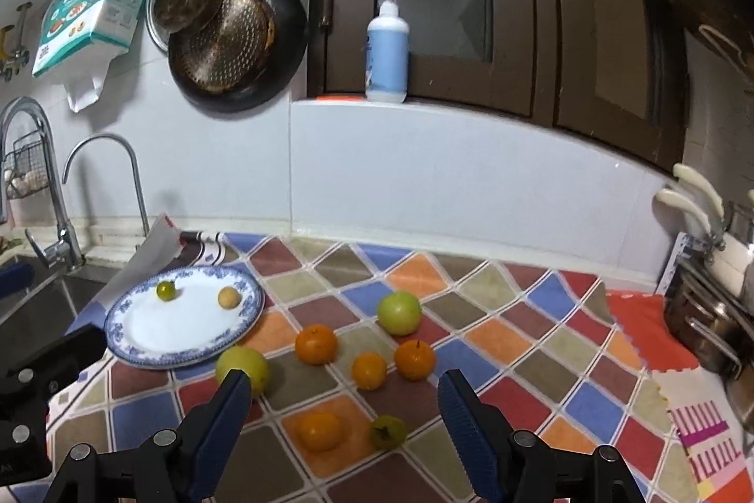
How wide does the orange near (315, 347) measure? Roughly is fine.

4 centimeters

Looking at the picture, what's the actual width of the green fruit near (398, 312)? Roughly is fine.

5 centimeters

